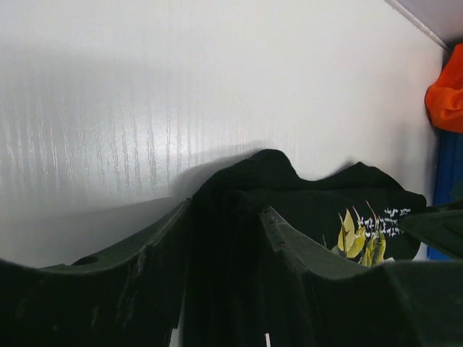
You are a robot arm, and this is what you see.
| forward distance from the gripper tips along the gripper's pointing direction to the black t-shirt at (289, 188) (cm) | 4 |
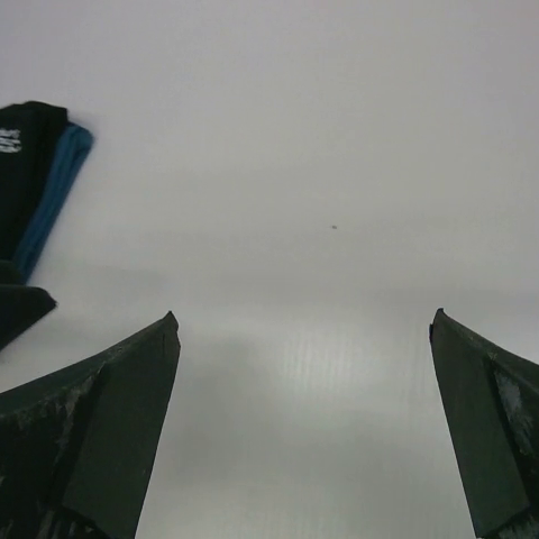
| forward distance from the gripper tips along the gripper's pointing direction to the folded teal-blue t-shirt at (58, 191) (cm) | 24 |
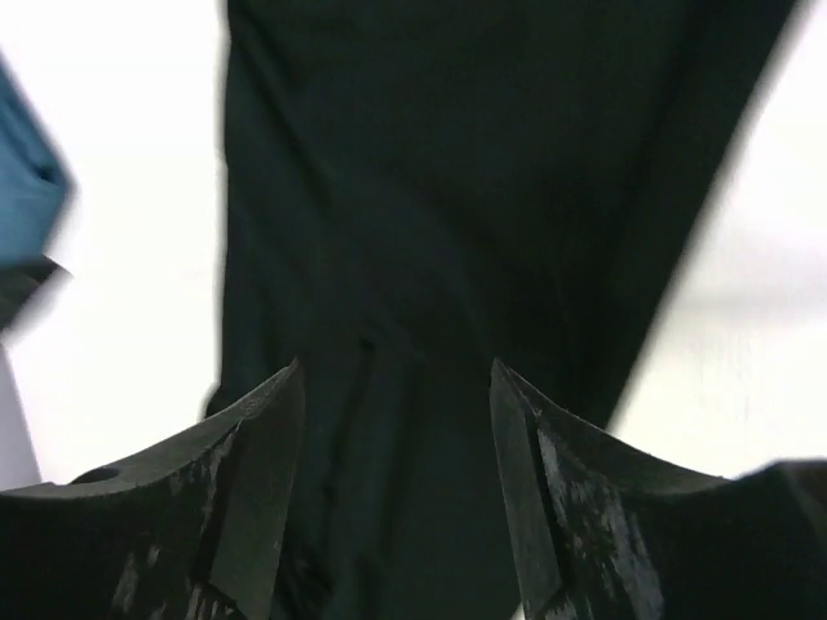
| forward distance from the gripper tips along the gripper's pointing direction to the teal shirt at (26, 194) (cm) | 27 |
